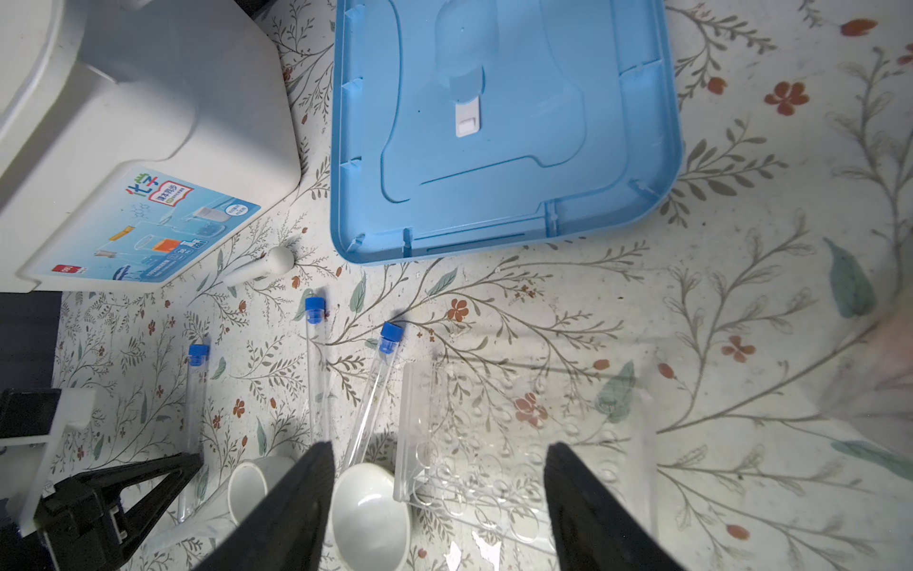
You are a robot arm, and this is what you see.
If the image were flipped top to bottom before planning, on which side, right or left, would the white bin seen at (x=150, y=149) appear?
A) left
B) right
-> A
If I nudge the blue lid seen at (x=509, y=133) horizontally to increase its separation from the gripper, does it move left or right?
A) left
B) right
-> B
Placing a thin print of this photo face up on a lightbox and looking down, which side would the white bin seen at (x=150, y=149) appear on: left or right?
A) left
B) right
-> A
